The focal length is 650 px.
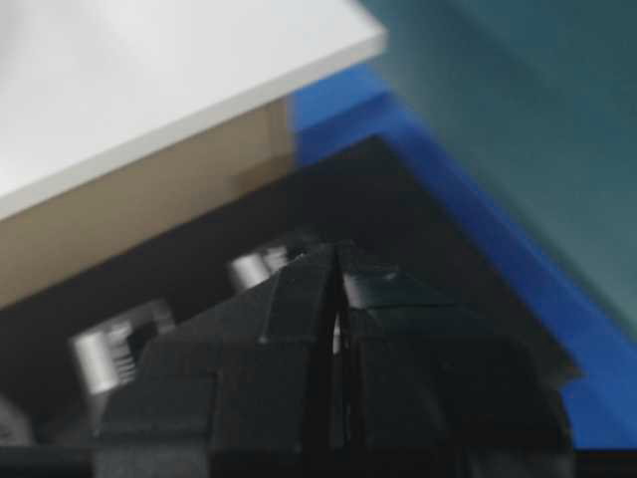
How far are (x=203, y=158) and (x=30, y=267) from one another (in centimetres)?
13.7

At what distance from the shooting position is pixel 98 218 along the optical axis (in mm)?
435

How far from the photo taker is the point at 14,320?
1.444 feet

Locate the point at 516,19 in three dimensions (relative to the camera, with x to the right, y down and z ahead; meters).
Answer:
(0.127, -0.144, 0.407)

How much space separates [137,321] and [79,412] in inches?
2.53

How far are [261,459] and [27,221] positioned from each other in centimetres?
38.2

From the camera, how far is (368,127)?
1.876 ft

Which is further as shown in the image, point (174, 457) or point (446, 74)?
point (446, 74)

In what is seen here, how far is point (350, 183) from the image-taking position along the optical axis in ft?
1.610

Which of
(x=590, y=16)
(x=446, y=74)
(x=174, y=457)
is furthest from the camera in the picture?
(x=446, y=74)

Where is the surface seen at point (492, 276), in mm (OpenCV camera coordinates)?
(121, 19, 442)

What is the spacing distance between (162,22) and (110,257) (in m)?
0.166

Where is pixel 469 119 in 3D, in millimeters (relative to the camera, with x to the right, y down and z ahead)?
(119, -100, 498)

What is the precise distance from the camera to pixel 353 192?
19.12 inches

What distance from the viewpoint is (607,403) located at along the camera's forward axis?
0.423 m

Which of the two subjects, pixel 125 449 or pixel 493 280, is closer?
pixel 125 449

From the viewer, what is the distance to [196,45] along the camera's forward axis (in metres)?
0.415

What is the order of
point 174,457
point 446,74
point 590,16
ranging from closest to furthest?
1. point 174,457
2. point 590,16
3. point 446,74

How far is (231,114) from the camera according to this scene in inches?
15.67

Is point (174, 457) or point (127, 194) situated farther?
point (127, 194)

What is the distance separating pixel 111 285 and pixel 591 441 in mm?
331

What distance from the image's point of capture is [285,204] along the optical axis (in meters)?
0.479

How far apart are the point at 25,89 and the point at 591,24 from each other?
1.099 ft
